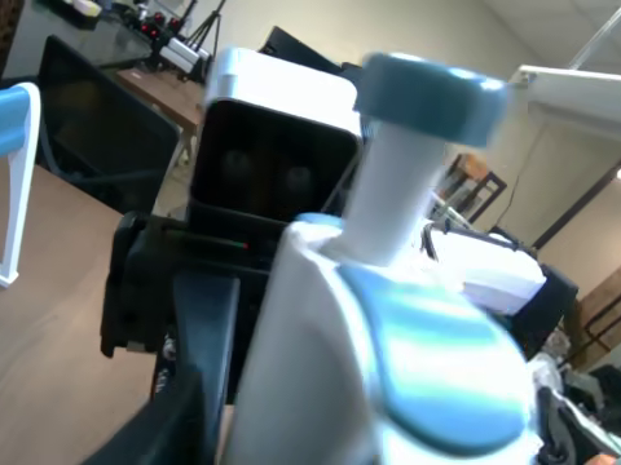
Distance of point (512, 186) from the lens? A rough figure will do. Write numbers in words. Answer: three hundred ninety-seven centimetres
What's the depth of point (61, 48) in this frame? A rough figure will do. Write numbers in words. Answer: ninety-three centimetres
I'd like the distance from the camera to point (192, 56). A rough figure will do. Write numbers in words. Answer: two hundred thirty-six centimetres
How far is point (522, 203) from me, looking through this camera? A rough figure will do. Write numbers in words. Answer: four hundred four centimetres
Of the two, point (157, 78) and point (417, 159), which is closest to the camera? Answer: point (417, 159)
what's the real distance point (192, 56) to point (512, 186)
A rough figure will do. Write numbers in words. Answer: three hundred three centimetres
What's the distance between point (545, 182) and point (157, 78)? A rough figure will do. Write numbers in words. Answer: three hundred fifty centimetres
